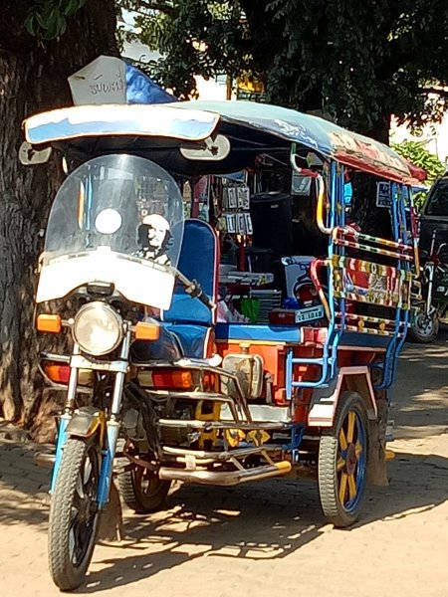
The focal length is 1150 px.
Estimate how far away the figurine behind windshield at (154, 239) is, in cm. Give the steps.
Endpoints: (155, 213), (155, 262)
Actual size ~ 23.7 cm
Size in the image = 262 - 213 = 49 px
Distance from the camera = focal length * actual size / size in the image = 1150 * 23.7 / 49 = 556.2 cm
